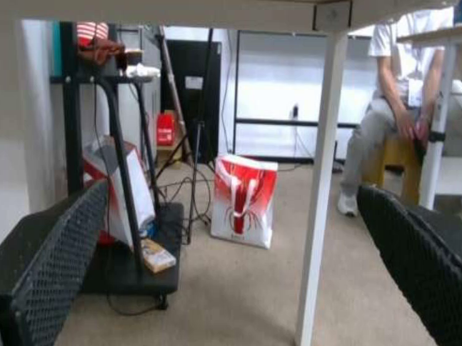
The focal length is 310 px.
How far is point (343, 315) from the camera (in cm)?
105.5
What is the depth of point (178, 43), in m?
2.715
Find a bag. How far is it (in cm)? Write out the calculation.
Location: (245, 182)
Edges: (214, 198), (271, 203)
Size in the image = sqrt((271 - 214)^2 + (203 - 198)^2) = 57 px
Real size ≈ 27.4 cm
Distance from the camera = focal length * real size / size in the image = 310 * 27.4 / 57 = 149.0 cm
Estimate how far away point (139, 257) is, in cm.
106.3
